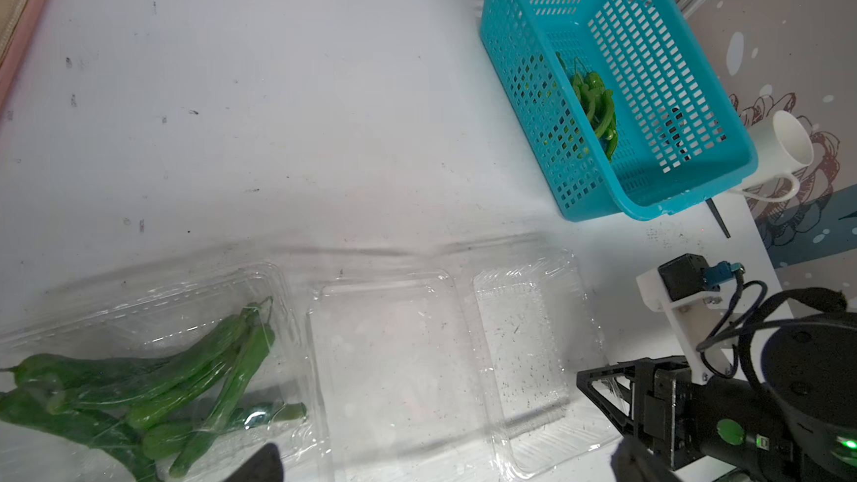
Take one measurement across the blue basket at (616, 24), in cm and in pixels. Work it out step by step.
Real size: about 25.1 cm
Edges: (522, 125), (698, 44)
Size in the image = sqrt((698 - 522)^2 + (125 - 44)^2) = 194 px
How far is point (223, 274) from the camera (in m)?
0.277
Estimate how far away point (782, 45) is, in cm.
54.1
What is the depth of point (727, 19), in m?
0.602
